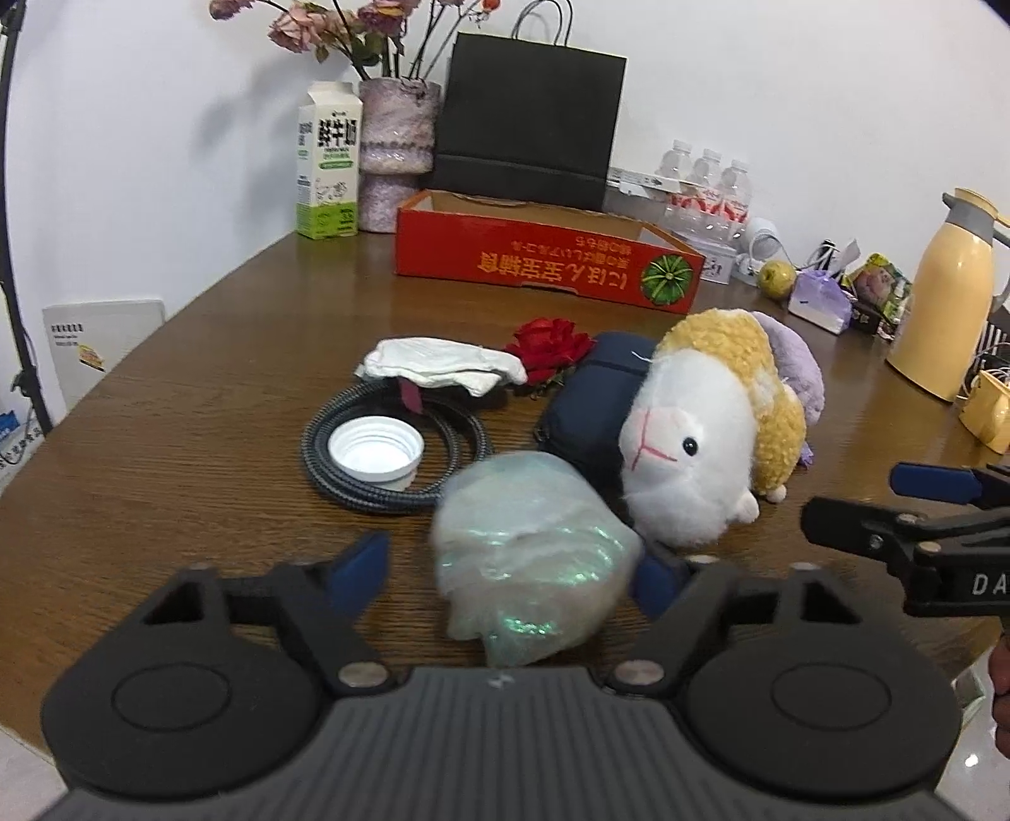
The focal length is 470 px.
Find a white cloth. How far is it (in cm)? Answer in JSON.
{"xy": [442, 369], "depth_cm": 21.0}
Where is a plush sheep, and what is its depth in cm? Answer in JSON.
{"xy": [707, 436], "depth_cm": 15.8}
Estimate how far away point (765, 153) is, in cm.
69.9
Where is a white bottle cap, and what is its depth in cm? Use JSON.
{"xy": [376, 449], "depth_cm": 19.7}
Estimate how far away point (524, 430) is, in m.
0.253
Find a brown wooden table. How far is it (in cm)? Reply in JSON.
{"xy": [189, 403], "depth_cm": 23.3}
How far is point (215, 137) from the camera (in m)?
0.615
